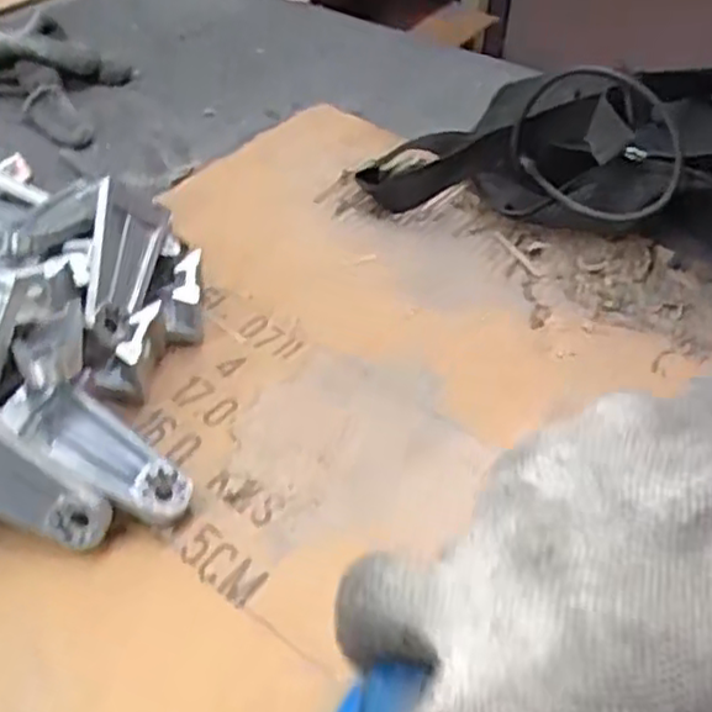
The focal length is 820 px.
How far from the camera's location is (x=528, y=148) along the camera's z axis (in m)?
0.532

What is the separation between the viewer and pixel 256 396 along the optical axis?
1.404 ft

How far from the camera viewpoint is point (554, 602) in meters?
0.211

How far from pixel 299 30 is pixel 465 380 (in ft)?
1.484

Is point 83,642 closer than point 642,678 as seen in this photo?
No

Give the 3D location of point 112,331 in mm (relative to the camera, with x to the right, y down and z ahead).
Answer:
(-128, -13, 428)

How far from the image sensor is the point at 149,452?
37.8 centimetres

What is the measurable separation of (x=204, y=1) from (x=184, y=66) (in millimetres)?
133

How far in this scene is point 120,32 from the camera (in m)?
0.726

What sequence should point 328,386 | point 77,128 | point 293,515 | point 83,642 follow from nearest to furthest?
point 83,642
point 293,515
point 328,386
point 77,128

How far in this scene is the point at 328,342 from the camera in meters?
0.457

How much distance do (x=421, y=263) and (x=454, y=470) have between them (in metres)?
0.156

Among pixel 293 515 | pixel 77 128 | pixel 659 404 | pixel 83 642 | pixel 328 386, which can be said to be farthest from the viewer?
pixel 77 128

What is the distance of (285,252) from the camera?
0.514 metres

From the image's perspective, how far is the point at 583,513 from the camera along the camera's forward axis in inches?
8.89

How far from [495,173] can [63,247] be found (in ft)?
0.916

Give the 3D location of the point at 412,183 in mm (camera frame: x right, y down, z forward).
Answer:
(38, -116, 544)

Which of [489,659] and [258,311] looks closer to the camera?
[489,659]

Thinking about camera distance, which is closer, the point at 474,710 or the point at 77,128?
the point at 474,710

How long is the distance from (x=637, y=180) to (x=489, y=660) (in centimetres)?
37.9

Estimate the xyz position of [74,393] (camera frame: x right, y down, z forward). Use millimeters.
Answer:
(-130, 17, 378)

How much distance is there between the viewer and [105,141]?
60.0 centimetres

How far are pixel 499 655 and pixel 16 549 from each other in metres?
0.236
